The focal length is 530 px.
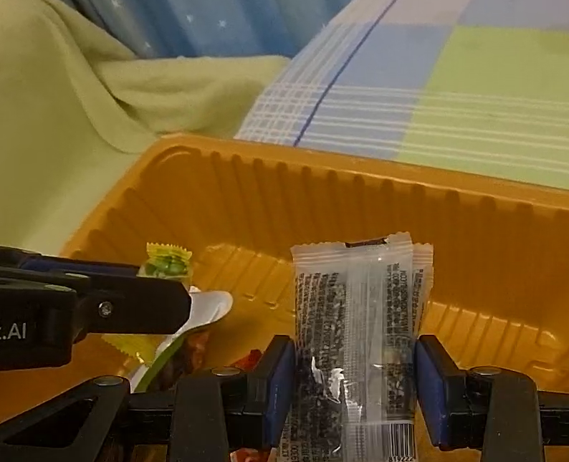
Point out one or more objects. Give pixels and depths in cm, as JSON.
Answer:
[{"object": "plaid tablecloth", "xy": [534, 81], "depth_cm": 33.5}]

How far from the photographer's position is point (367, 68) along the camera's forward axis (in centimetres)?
40.8

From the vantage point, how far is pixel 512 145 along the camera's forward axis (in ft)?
0.995

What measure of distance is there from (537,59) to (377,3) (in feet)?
0.633

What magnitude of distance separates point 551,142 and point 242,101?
2.181 feet

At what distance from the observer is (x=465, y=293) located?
0.781ft

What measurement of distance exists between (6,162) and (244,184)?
2.992ft

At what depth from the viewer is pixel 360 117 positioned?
369 mm

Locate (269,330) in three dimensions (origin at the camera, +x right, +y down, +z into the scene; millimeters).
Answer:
(-9, 52, 279)

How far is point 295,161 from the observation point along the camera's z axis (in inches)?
10.18

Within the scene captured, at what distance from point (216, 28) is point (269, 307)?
0.892 m

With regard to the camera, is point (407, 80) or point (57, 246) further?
point (57, 246)

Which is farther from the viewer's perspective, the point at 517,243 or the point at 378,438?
the point at 517,243

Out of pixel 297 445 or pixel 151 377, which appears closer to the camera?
pixel 297 445

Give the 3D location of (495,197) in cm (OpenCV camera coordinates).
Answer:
(8.3, -1.3, 20.1)

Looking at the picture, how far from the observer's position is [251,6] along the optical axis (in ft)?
3.218

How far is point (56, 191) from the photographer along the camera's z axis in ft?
3.620

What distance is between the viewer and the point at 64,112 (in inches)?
42.47
